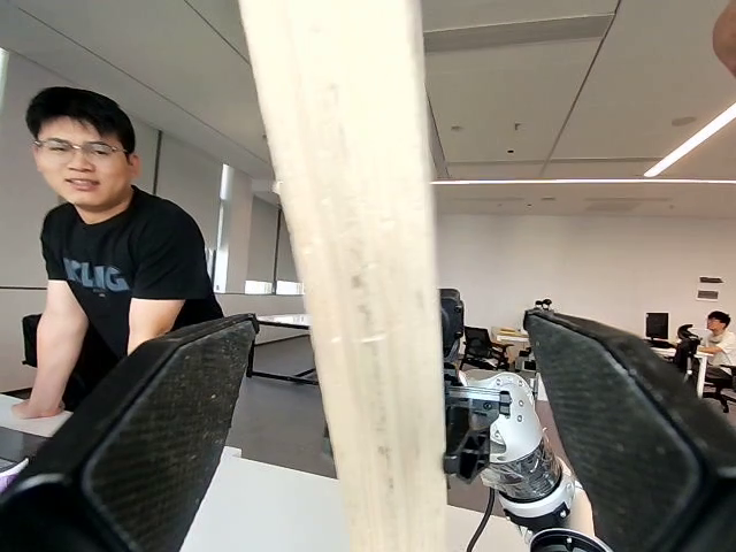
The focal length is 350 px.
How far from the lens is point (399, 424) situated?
0.124 meters

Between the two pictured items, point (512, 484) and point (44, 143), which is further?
point (44, 143)

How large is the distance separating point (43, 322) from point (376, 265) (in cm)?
128.9

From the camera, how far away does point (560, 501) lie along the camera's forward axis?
34.0 cm

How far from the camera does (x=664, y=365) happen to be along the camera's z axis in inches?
2.42

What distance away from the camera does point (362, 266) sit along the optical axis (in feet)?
0.346

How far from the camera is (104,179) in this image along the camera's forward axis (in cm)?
81.1

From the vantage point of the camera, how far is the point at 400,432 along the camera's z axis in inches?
4.92

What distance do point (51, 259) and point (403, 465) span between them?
1195mm

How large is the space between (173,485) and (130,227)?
1.020 metres

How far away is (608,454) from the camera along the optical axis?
65 mm

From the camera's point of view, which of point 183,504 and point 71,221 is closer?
point 183,504

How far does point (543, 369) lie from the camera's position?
0.091 m

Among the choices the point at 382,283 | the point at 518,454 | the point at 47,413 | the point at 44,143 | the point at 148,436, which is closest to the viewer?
the point at 148,436

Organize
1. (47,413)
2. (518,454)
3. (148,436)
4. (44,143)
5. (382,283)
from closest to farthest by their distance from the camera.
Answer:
1. (148,436)
2. (382,283)
3. (518,454)
4. (44,143)
5. (47,413)

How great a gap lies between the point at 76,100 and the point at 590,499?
1.093 metres

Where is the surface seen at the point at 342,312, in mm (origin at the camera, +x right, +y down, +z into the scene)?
(-12, 4, 110)

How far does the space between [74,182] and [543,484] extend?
1.057m

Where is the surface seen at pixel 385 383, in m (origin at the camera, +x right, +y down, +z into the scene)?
(0.002, 0.029, 0.118)

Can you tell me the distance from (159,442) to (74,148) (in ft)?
3.315

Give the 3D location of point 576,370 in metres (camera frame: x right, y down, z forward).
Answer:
(0.042, 0.015, 0.075)

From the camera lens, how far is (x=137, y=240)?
2.851ft

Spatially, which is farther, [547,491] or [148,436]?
[547,491]
